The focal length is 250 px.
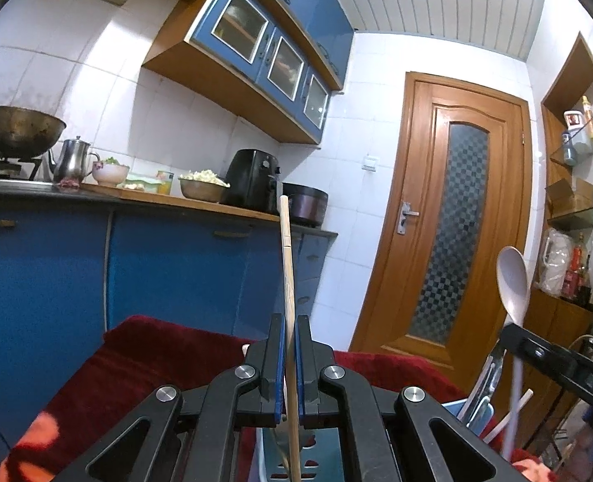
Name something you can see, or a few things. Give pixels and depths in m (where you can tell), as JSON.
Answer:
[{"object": "blue kitchen counter", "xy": [174, 255], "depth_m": 0.556}, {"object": "air fryer", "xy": [252, 180], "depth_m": 1.065}, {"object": "wooden chopstick", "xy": [287, 270]}, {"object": "wok", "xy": [12, 129]}, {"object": "rice cooker", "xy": [304, 208], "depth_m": 1.328}, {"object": "spoon", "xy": [512, 282]}]

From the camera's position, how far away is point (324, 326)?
1.514 metres

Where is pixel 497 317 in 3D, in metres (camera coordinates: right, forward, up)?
(1.131, 1.055, -0.410)

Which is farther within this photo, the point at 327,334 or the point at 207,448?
the point at 327,334

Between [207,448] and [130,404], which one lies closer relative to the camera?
[207,448]

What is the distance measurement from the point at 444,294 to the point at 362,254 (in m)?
0.534

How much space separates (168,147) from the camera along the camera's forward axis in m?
0.959

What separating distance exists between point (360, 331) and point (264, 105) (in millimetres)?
1332

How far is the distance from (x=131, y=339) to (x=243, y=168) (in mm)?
916

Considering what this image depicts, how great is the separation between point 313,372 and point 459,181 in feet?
4.902

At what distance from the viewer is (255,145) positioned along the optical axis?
1465mm

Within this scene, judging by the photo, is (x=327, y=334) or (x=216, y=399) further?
(x=327, y=334)

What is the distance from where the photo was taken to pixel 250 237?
0.816 meters

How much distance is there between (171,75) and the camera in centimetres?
80.7

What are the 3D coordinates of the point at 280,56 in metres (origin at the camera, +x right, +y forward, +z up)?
(-0.070, 0.980, 0.877)

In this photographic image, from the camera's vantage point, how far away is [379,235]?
139.5cm

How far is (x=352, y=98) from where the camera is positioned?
146.4cm

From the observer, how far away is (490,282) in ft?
3.596
